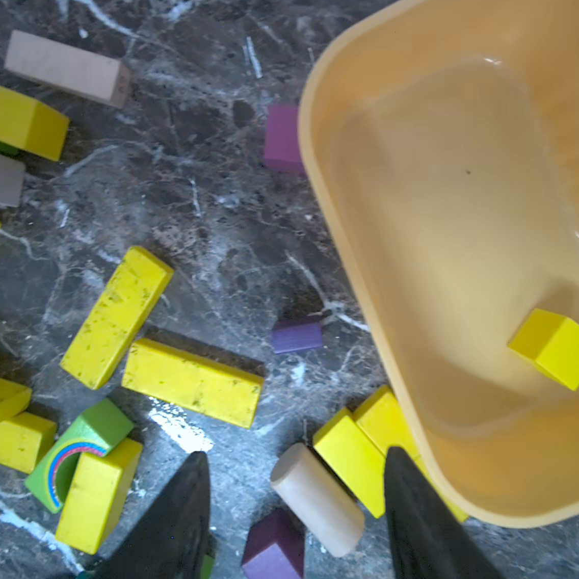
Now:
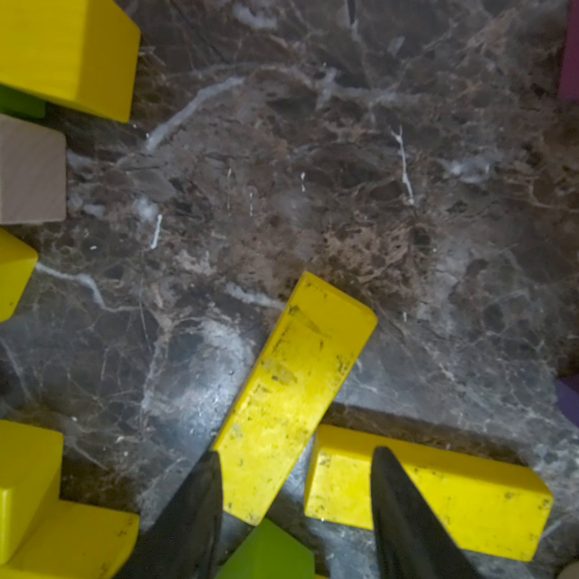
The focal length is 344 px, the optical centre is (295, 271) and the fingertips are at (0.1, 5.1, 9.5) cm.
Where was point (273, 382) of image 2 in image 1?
[109, 301]
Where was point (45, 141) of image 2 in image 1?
[13, 166]
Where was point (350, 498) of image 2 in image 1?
[146, 375]
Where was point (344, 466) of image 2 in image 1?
[144, 354]
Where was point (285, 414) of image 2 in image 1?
[114, 320]
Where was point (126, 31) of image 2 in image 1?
[59, 119]
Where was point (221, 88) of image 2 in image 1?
[106, 149]
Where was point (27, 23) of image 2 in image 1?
[8, 115]
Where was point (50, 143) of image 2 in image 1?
[15, 167]
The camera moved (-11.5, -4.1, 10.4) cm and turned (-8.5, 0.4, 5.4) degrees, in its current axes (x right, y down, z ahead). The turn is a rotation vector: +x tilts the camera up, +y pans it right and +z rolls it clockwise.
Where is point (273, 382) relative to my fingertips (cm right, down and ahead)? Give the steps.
Same point in image 1: (109, 301)
Lens distortion: small
Without the rotation = (109, 301) rotated by (8.5, -0.4, -5.4) degrees = (108, 267)
Shift in x = 108 - 273 = -165 px
Pixels from centre = 108 - 295 = -187 px
Depth = (focal length * move right - pixels from centre * move ahead) / shift = (344 * (-11.5) - (-187) * 10.4) / (-165) = (-3956 - (-1944.8)) / (-165) = -2011.2 / (-165) = 12.2 cm
Right of the camera: about -0.8 cm
Down from the camera: about 3.7 cm
From the fingertips = (right, down, depth) - fingertips = (-0.8, 3.7, 12.2) - (0.1, 5.1, 9.5) = (-0.9, -1.4, 2.7) cm
Is that point where the fingertips would close? no
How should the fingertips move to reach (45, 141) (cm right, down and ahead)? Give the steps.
Same point in image 1: (13, 166)
Lens distortion: small
Without the rotation = (13, 166) rotated by (8.5, -0.4, -5.4) degrees = (-18, 136)
Shift in x = -18 - 45 = -63 px
Pixels from centre = -18 - 295 = -313 px
Depth = (focal length * move right - pixels from centre * move ahead) / shift = (344 * (-11.5) - (-313) * 10.4) / (-63) = (-3956 - (-3255.2)) / (-63) = -700.8 / (-63) = 11.1 cm
Right of the camera: about -8.1 cm
Down from the camera: about -3.9 cm
From the fingertips = (right, down, depth) - fingertips = (-8.1, -3.9, 11.1) - (0.1, 5.1, 9.5) = (-8.2, -9.0, 1.6) cm
Is that point where the fingertips would close? no
